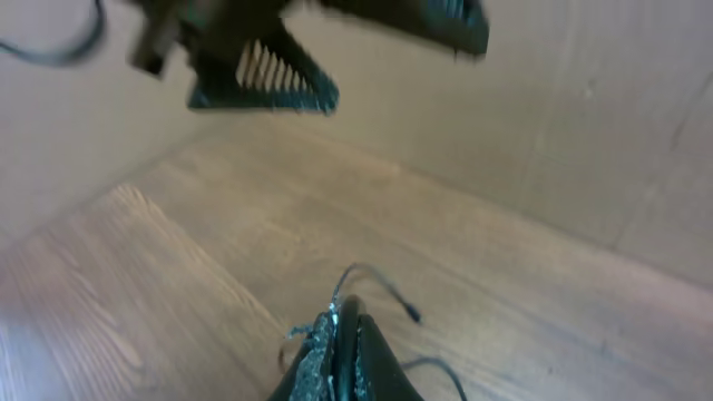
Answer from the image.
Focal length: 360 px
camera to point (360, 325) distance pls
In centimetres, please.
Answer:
8.3 centimetres.
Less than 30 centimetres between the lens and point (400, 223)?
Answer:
No.
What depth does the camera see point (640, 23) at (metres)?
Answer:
0.367 metres.
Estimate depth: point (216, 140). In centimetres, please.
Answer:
91.2 centimetres.
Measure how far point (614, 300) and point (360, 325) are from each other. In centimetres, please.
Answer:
52.3 centimetres.
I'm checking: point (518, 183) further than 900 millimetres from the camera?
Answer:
No.
